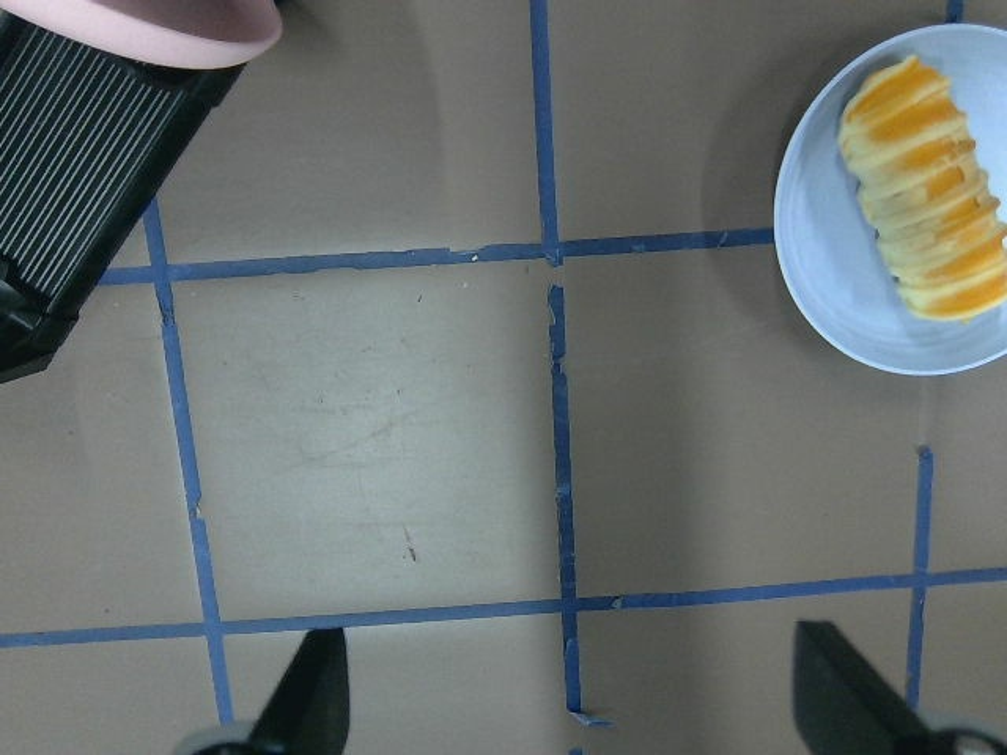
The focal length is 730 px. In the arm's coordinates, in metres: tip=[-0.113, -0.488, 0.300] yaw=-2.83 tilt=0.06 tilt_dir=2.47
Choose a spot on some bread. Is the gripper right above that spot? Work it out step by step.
Bread: pixel (907, 145)
Spot straight below the gripper: (515, 393)
Error right in the picture ≈ 0.214 m
Error up in the picture ≈ 0.142 m
Picture right, in the arm's axes = (cos(yaw), sin(yaw)) = (cos(-2.83), sin(-2.83)) = (-0.952, -0.307)
Picture up, in the arm's axes = (-sin(yaw), cos(yaw)) = (0.307, -0.952)
Move = error right × picture right + error up × picture up = 0.214 × (-0.952, -0.307) + 0.142 × (0.307, -0.952) = (-0.160, -0.201) m
Goal = tip + move = (-0.113, -0.488) + (-0.160, -0.201) = (-0.273, -0.689) m
Distance to move = √((-0.160)² + (-0.201)²) = 0.257 m
Lined up (within 0.02 m)? 0.257 ≥ 0.02, so no
